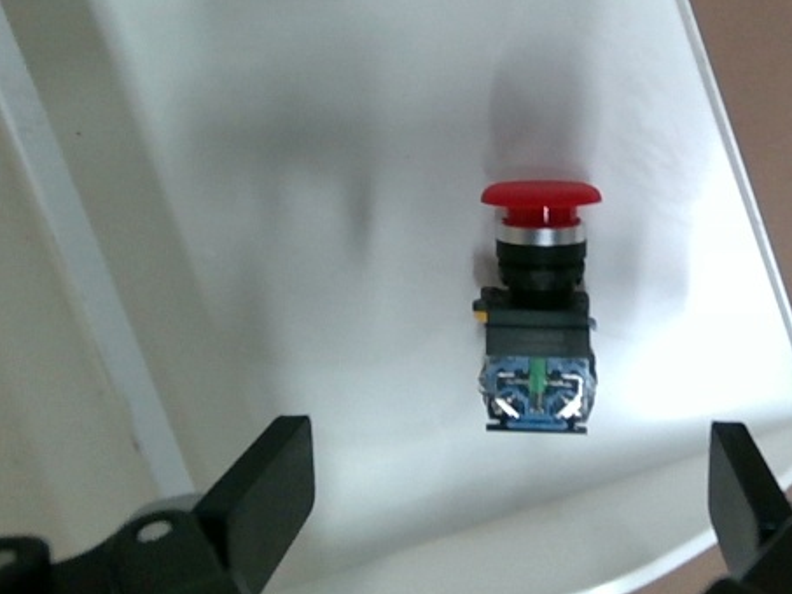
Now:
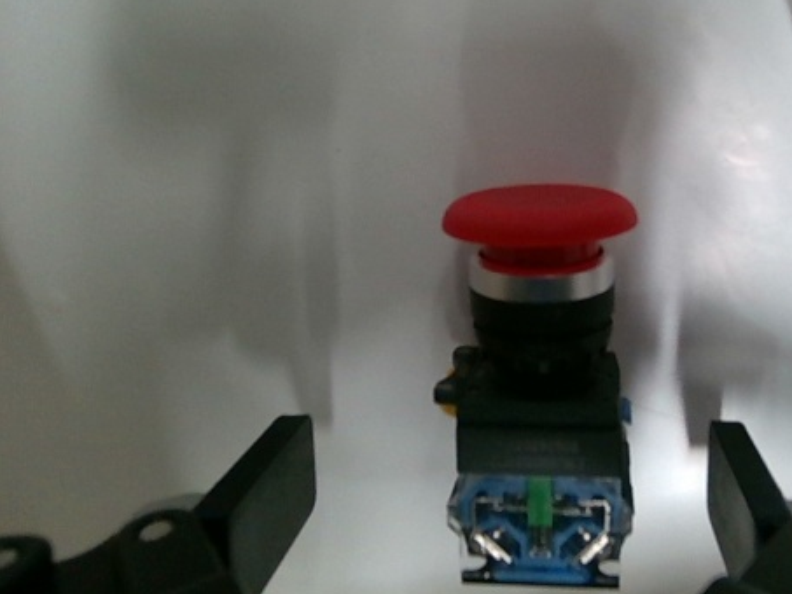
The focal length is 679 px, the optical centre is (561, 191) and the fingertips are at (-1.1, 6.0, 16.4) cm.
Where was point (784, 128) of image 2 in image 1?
[697, 149]
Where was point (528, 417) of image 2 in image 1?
[531, 319]
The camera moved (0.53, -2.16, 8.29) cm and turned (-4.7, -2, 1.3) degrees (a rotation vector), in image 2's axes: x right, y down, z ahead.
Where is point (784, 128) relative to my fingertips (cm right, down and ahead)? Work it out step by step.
Same point in image 1: (697, 149)
Lens distortion: small
Corrected for the turn = (697, 149) rotated by (4.7, 2, -1.3) degrees = (722, 89)
Parallax in x = 722 - 784 = -62 px
Pixels from centre = 722 - 561 = 161 px
Depth = (focal length × move right - pixels from centre × move ahead) / parallax = (679 × 0.53 - 161 × 8.29) / (-62) = (359.87 - 1334.69) / (-62) = -974.82 / (-62) = 15.7 cm
Right of the camera = (x - centre x) × depth / focal length = (784 - 561) × 15.7 / 679 = 5.2 cm
Down from the camera = (y - centre y) × depth / focal length = (128 - 191) × 15.7 / 679 = -1.5 cm
From the fingertips = (right, down, depth) - fingertips = (5.2, -1.5, 15.7) - (-1.1, 6.0, 16.4) = (6.3, -7.5, -0.7) cm
Is that point where the fingertips would close? no
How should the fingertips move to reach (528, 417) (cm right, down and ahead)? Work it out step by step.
Same point in image 1: (531, 319)
Lens distortion: small
Corrected for the turn = (531, 319) rotated by (4.7, 2, -1.3) degrees = (557, 262)
Parallax in y = 262 - 417 = -155 px
Pixels from centre = 262 - 191 = 71 px
Depth = (focal length × move down - pixels from centre × move ahead) / parallax = (679 × (-2.16) - 71 × 8.29) / (-155) = (-1466.64 - 588.59) / (-155) = -2055.23 / (-155) = 13.3 cm
Right of the camera = (x - centre x) × depth / focal length = (528 - 561) × 13.3 / 679 = -0.6 cm
Down from the camera = (y - centre y) × depth / focal length = (417 - 191) × 13.3 / 679 = 4.4 cm
From the fingertips = (right, down, depth) - fingertips = (-0.6, 4.4, 13.3) - (-1.1, 6.0, 16.4) = (0.5, -1.6, -3.1) cm
Is that point where the fingertips would close? no
